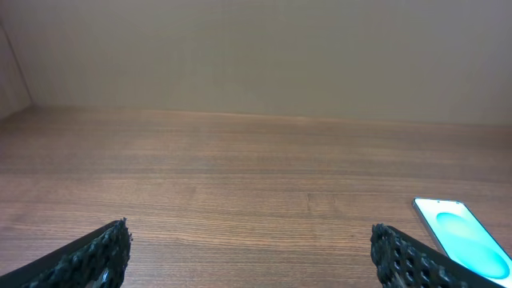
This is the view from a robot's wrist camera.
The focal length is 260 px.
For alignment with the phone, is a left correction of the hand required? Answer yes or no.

no

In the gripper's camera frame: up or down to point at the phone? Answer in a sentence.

To aim directly at the phone, the end effector must shift, in its own camera frame, down.

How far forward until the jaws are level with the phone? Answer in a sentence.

The along-axis distance from the fingertips to the phone works out to 0.158 m.

